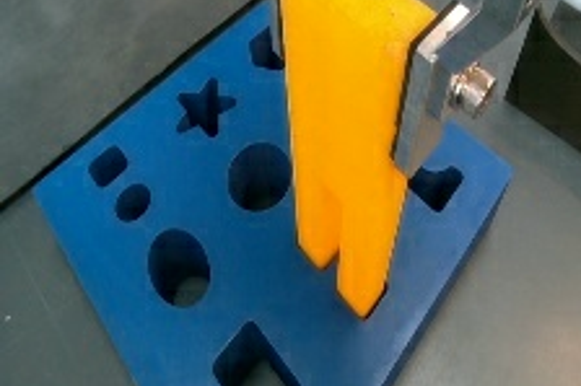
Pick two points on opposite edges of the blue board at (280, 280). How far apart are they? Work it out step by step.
Actual span ≈ 23.3 cm
Edges: (77, 153), (403, 356)
Span in pixels = sqrt((403 - 77)^2 + (356 - 153)^2) = 384 px
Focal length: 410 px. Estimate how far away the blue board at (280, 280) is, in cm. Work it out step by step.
Distance from the camera = focal length * actual span / span in pixels = 410 * 23.3 / 384 = 24.9 cm
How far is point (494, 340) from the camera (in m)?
0.261
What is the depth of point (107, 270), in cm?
23.5
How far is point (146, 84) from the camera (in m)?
0.373
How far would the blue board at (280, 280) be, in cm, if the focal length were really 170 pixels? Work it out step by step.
Distance from the camera = focal length * actual span / span in pixels = 170 * 23.3 / 384 = 10.3 cm
